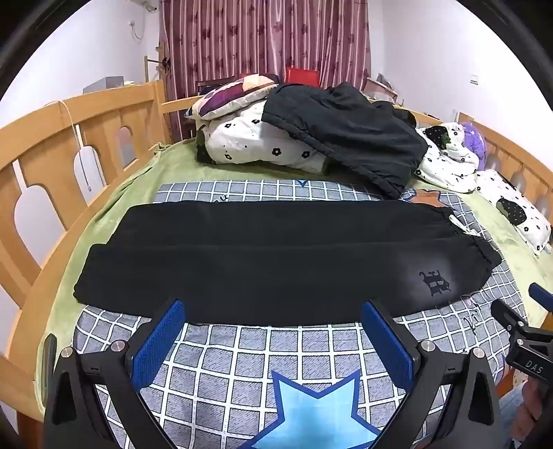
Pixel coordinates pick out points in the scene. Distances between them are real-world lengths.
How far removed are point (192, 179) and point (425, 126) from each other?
136.6 centimetres

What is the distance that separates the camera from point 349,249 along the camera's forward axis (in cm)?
35.4

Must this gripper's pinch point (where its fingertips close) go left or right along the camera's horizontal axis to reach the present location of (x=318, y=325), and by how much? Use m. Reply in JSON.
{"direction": "right", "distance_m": 0.064}

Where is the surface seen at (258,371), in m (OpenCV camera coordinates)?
(-0.018, 0.163, 0.226)

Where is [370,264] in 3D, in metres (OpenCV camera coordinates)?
(0.164, 0.041, 0.330)

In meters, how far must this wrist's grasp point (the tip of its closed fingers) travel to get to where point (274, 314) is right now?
0.172

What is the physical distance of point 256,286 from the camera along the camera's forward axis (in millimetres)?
314

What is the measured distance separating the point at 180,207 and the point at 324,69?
237.7 cm

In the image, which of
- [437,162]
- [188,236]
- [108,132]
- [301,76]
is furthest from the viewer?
[301,76]

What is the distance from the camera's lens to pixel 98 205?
480 millimetres

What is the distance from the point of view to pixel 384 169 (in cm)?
51.1

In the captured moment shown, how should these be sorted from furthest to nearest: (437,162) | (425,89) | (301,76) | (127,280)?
(301,76)
(425,89)
(437,162)
(127,280)

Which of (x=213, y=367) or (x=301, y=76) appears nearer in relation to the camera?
(x=213, y=367)

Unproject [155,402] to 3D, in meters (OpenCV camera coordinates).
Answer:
(-0.147, 0.204, 0.174)

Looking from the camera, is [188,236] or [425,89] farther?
[425,89]

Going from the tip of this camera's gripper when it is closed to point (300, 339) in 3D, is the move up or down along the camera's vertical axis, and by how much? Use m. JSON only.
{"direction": "down", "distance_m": 0.100}

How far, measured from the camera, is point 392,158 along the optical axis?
51.4 centimetres

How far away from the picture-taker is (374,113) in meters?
0.511

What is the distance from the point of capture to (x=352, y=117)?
524 millimetres

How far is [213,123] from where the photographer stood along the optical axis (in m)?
0.652

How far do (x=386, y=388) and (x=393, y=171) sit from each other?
1.755ft

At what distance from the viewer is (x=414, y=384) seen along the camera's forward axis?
0.047 m

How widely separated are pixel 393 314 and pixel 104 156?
34.36 inches

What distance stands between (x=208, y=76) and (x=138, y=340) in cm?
248.1

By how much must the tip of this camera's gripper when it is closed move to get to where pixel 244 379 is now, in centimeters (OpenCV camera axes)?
(-3.5, 13.6, 8.6)

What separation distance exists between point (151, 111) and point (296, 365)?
115.4cm

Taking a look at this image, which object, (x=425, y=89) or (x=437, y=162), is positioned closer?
(x=437, y=162)
